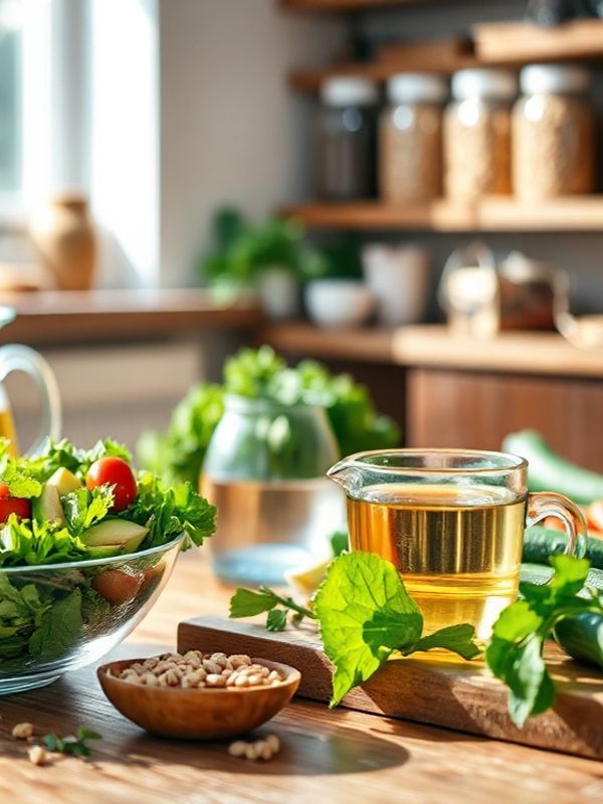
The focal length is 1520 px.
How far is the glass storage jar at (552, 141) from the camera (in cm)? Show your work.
Edges: (552, 64), (552, 199)
True size ≈ 27.9 cm
Apparent size = 199 − 64 = 135 px
Distance = focal length × true size / apparent size = 1520 × 27.9 / 135 = 314.1 cm
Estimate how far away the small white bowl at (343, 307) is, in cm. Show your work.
Edges: (304, 303), (374, 303)
True size ≈ 15.9 cm
Apparent size = 374 − 304 = 70 px
Distance = focal length × true size / apparent size = 1520 × 15.9 / 70 = 345.3 cm
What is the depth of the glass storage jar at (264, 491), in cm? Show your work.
Edges: (271, 399), (271, 587)
True size ≈ 16.5 cm
Apparent size = 587 − 399 = 188 px
Distance = focal length × true size / apparent size = 1520 × 16.5 / 188 = 133.4 cm
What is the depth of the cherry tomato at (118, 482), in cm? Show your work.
Edges: (94, 462), (135, 502)
True size ≈ 4.0 cm
Apparent size = √((135 − 94)² + (502 − 462)²) = 57 px
Distance = focal length × true size / apparent size = 1520 × 4.0 / 57 = 106.7 cm
